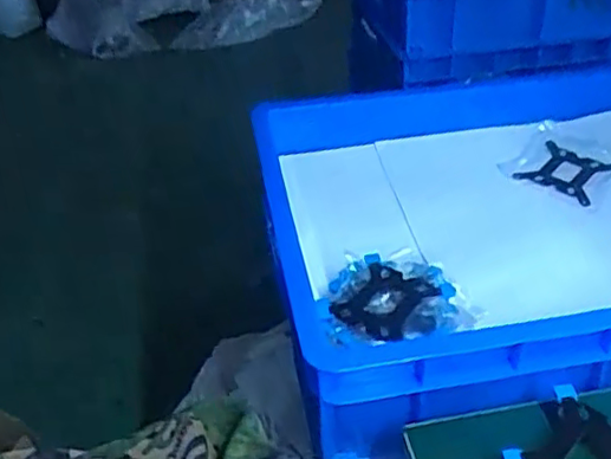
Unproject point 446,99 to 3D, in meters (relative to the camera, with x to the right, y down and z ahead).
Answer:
(0.161, -0.148, 0.837)

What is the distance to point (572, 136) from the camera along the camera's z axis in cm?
87.2

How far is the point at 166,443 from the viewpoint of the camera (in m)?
0.405

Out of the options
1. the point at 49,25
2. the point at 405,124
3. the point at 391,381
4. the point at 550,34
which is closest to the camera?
the point at 391,381

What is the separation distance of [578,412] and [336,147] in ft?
1.382

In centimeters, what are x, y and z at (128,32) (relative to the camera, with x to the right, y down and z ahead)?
(-65.4, -72.6, 270.0)

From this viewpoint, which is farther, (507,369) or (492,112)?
(492,112)

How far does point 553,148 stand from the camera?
33.64 inches

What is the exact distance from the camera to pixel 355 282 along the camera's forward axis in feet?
2.084

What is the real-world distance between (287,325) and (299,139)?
0.267 m

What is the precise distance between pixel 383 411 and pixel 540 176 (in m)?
0.379

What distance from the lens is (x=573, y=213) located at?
2.504ft

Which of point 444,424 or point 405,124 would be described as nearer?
point 444,424

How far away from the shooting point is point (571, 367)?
57.0cm

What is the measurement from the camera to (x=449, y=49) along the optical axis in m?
1.202

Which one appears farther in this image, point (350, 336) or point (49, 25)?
point (49, 25)

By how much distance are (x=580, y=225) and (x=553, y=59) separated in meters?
0.567

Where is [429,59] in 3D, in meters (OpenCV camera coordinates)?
(0.203, -0.277, 1.192)

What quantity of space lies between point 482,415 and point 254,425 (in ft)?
0.757

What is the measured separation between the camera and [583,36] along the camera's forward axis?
120.3cm

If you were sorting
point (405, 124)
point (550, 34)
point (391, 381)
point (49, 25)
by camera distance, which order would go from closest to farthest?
point (391, 381)
point (405, 124)
point (550, 34)
point (49, 25)

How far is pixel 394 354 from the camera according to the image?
516mm

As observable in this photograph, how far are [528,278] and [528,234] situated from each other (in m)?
0.074
